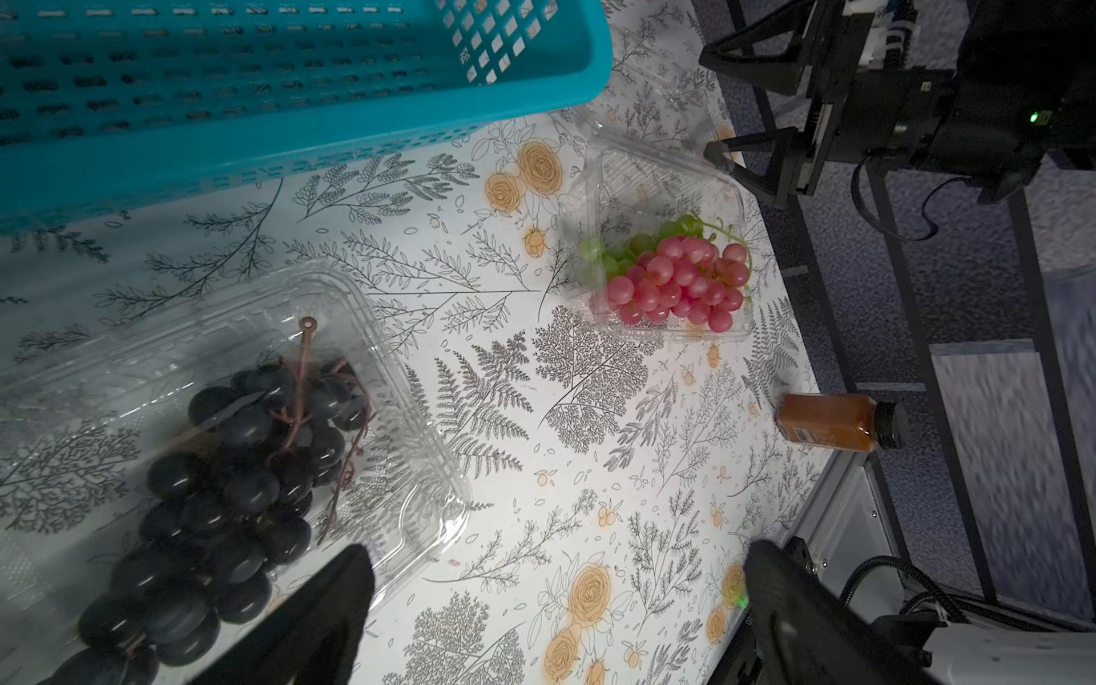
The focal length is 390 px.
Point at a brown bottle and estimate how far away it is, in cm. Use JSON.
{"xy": [830, 423], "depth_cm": 39.6}
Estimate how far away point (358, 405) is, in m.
0.19
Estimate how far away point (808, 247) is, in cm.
50.1
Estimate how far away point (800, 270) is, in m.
0.52
